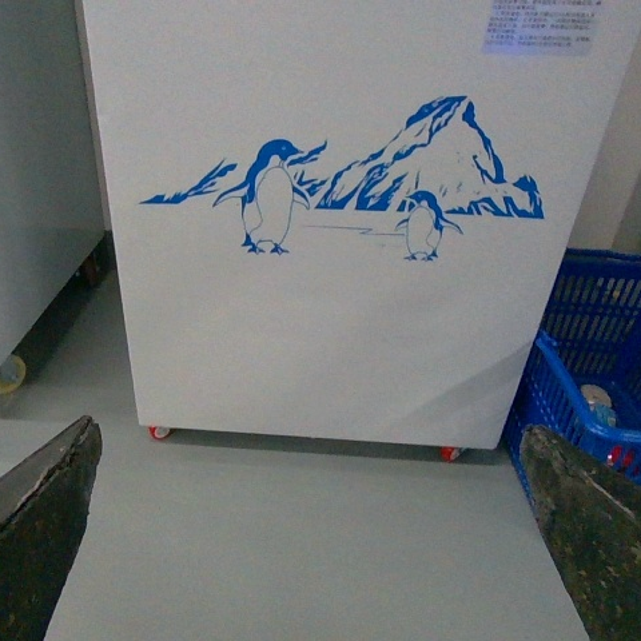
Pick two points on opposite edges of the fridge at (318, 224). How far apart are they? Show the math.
Real span ≈ 48.9 cm
Endpoints: (112, 224), (572, 224)
Span in pixels = 572 - 112 = 460 px
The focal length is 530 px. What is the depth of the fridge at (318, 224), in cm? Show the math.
Depth = focal length · real span / span in pixels = 530 · 48.9 / 460 = 56.3 cm
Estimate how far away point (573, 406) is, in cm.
58.1
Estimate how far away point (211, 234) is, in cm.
58.5
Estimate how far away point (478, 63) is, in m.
0.479
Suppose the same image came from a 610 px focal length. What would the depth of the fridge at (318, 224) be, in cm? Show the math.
Depth = focal length · real span / span in pixels = 610 · 48.9 / 460 = 64.8 cm
